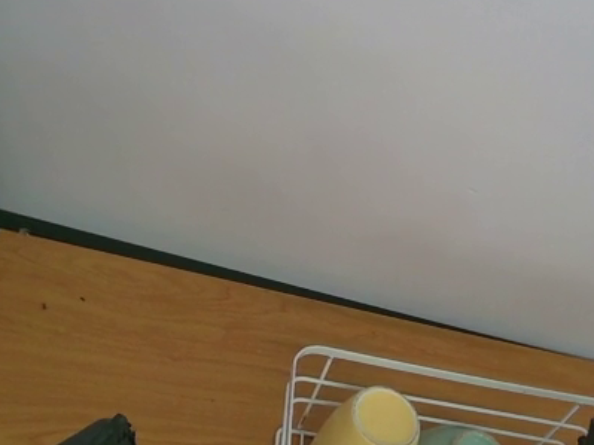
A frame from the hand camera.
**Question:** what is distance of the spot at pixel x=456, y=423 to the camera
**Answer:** 53.7 cm.

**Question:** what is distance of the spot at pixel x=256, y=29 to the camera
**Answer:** 45.7 cm.

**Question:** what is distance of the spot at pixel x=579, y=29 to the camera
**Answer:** 42.0 cm.

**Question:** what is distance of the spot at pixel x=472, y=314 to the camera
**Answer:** 67.3 cm.

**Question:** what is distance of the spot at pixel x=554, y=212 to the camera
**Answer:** 54.7 cm.

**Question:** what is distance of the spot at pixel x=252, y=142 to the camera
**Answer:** 53.5 cm.

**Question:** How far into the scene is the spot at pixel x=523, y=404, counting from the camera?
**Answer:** 62.4 cm.

